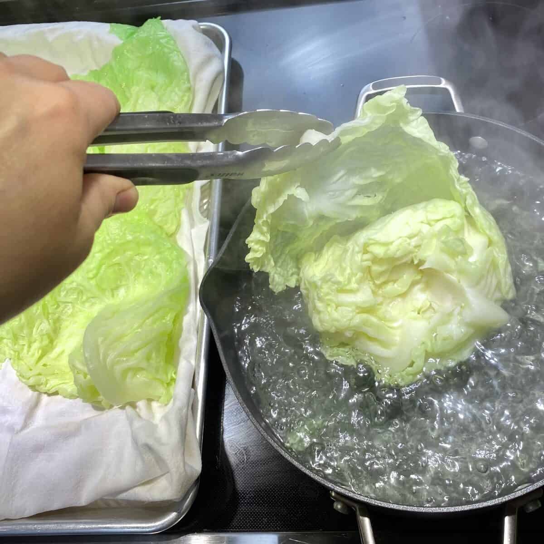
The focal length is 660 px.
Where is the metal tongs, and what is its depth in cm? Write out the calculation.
Pixel: (216, 133)
Edge pixels: (88, 155), (338, 139)
Apparent size = sqrt((338 - 88)^2 + (155 - 139)^2) = 251 px
Actual size: about 16.3 cm
Depth = focal length * actual size / apparent size = 660 * 16.3 / 251 = 42.9 cm
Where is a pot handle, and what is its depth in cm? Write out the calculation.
Pixel: (410, 84)
Edge pixels: (361, 90), (454, 87)
Apparent size = sqrt((454 - 361)^2 + (90 - 87)^2) = 93 px
Actual size: about 8.9 cm
Depth = focal length * actual size / apparent size = 660 * 8.9 / 93 = 63.2 cm
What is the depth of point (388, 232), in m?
0.487
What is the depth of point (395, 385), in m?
0.489
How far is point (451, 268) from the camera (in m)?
0.477
